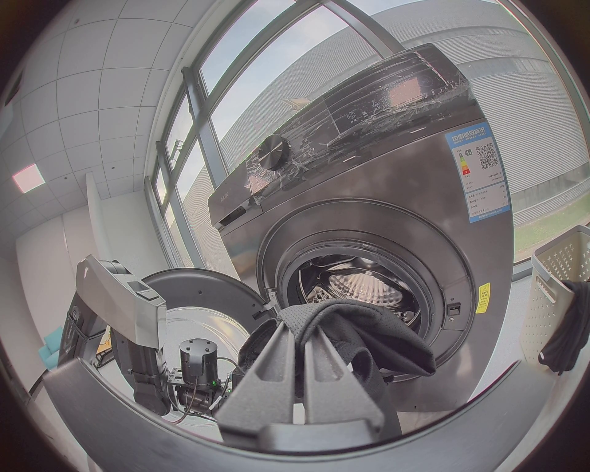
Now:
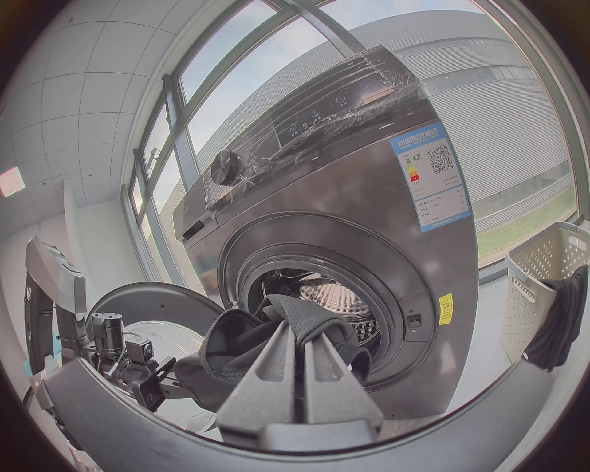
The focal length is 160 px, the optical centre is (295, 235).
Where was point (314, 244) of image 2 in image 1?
[367, 231]
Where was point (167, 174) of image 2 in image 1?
[190, 164]
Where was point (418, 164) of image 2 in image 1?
[469, 159]
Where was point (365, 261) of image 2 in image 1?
[415, 249]
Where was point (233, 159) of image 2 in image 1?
[284, 145]
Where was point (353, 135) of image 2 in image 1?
[412, 127]
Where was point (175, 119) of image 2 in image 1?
[197, 110]
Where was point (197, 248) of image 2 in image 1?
[236, 234]
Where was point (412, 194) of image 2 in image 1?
[464, 187]
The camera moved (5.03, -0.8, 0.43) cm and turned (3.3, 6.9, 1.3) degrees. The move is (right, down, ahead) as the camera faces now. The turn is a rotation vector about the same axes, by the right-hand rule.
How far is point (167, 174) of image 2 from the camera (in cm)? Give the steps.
Same point in image 1: (190, 164)
Lens distortion: too large to triangulate
Depth by eye ~ 160.8 cm
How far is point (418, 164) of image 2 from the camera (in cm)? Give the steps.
Same point in image 1: (469, 159)
Lens distortion: too large to triangulate
Depth by eye ~ 13.9 cm
